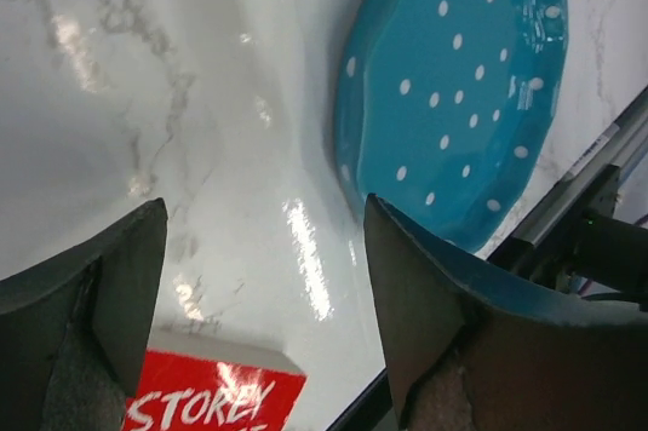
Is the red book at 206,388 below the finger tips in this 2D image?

Yes.

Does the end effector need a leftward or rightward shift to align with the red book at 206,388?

Looks like left.

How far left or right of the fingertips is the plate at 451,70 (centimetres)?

9.8 centimetres to the right, approximately.

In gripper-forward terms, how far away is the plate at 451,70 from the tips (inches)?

Approximately 4.3 inches.

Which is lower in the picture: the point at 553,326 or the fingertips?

In the picture, the point at 553,326 appears lower than the fingertips.

